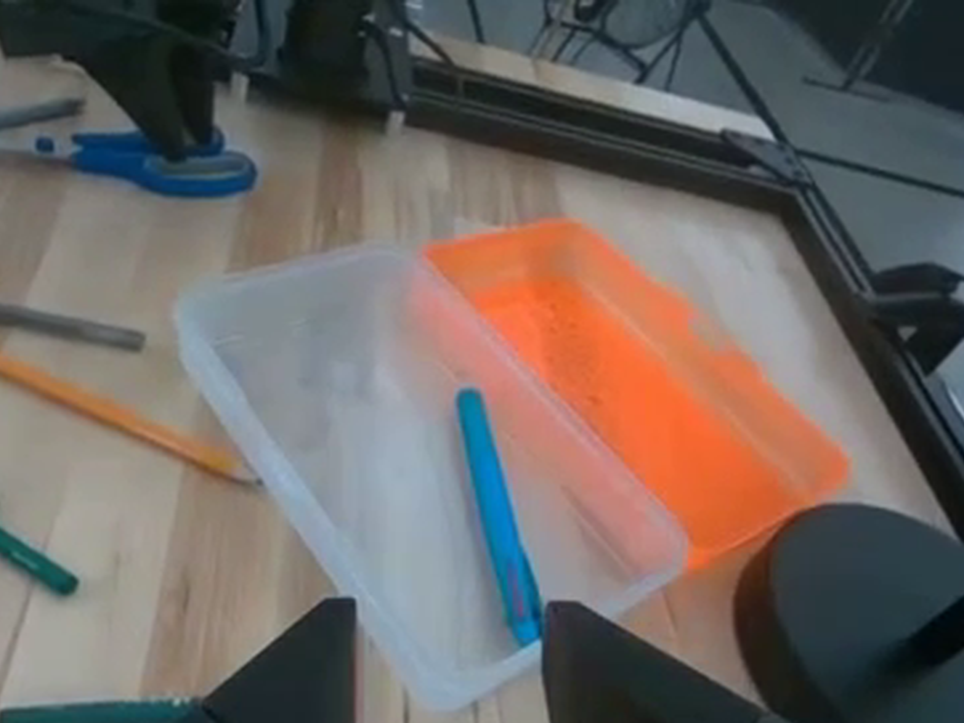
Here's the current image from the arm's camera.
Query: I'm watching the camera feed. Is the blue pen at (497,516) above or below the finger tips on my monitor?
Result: above
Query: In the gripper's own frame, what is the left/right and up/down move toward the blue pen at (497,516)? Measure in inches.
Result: right 1.6 inches and down 3.3 inches
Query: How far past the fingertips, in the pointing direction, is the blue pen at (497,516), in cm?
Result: 23.8 centimetres
